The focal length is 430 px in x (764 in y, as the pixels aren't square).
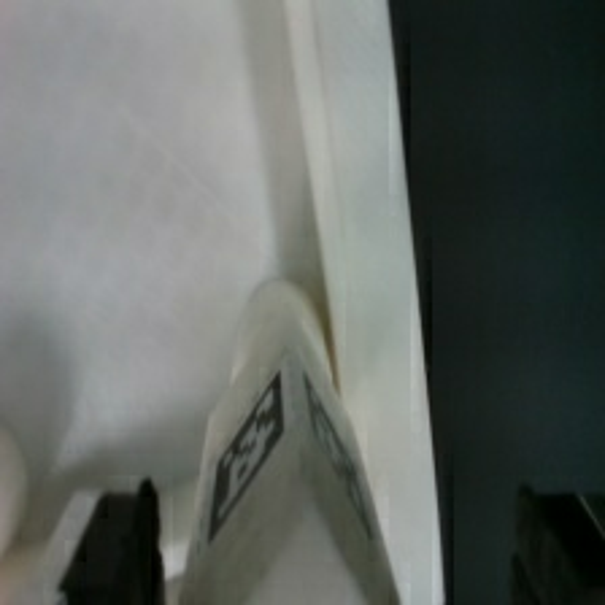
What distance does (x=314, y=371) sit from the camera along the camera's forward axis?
112 mm

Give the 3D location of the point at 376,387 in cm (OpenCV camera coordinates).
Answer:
(2.2, 1.6, 13.6)

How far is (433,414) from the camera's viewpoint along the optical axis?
0.557ft

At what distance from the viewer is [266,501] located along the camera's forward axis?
7.4 cm

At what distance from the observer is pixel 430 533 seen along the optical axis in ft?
0.480

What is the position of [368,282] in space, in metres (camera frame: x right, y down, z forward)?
(0.019, -0.003, 0.130)

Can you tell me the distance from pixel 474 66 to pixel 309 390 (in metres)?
0.097

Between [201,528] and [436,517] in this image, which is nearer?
[201,528]

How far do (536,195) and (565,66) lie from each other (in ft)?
0.088

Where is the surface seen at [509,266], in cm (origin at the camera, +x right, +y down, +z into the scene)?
(7.7, -0.7, 16.2)

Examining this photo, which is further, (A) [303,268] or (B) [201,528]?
(A) [303,268]

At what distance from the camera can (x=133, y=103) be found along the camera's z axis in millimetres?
143

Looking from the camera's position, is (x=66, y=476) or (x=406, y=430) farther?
(x=66, y=476)

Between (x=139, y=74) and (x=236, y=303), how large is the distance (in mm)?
54

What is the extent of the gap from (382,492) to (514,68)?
3.76 inches

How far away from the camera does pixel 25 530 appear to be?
164 millimetres

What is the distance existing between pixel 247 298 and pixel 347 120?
55mm

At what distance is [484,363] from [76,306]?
0.153 m

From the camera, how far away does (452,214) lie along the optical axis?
15.8 centimetres

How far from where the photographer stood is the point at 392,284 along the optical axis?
13.1 centimetres

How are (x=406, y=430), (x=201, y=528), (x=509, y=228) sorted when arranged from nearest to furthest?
(x=201, y=528), (x=406, y=430), (x=509, y=228)

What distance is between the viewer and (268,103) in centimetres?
14.6

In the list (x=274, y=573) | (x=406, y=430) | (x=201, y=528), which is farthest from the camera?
(x=406, y=430)
